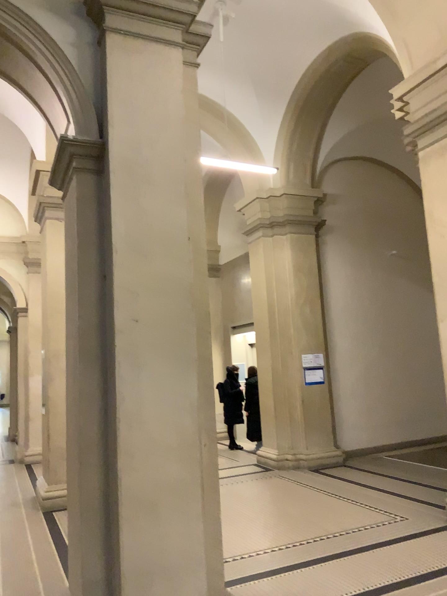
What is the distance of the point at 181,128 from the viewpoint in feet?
11.3

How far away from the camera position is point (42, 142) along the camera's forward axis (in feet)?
12.6

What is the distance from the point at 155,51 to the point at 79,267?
1.58m

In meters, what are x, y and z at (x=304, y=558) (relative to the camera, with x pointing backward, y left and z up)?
(-4.17, -0.69, -2.25)

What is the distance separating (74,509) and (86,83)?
9.01 ft

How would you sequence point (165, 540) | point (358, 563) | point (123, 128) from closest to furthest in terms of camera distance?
1. point (165, 540)
2. point (123, 128)
3. point (358, 563)

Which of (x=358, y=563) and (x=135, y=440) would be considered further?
(x=358, y=563)

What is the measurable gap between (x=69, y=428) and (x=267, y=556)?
7.47ft

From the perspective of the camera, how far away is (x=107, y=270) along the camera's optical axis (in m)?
3.09

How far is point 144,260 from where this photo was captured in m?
3.12

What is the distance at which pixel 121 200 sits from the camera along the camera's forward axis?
3141 mm

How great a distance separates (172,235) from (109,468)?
4.87 feet

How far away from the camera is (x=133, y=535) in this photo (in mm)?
2854

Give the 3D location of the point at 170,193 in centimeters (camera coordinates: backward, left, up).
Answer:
(-328, 35, 65)

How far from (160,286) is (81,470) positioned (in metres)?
1.22

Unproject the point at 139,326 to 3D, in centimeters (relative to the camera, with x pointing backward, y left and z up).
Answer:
(-304, 51, -21)

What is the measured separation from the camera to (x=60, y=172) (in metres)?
3.46

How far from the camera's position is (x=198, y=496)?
307 cm

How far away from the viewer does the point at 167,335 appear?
10.2 feet

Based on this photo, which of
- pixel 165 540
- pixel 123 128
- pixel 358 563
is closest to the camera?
pixel 165 540

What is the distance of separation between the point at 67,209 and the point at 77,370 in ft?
3.73

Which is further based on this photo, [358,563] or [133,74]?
[358,563]

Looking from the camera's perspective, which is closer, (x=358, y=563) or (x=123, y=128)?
(x=123, y=128)
